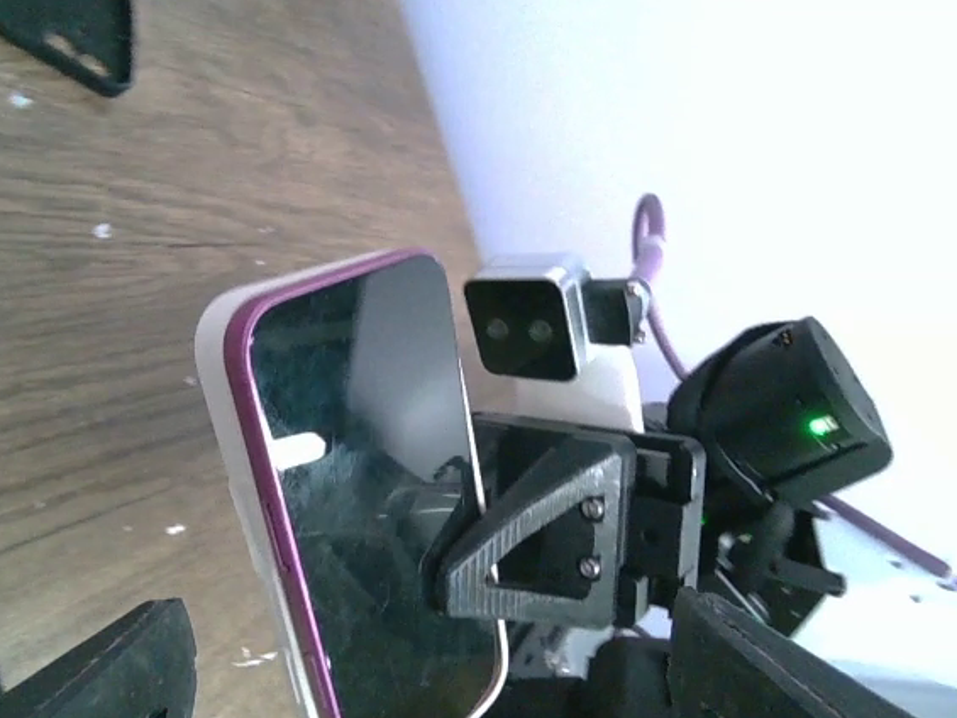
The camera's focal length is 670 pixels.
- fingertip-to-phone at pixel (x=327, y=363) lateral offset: left: 0.023 meters
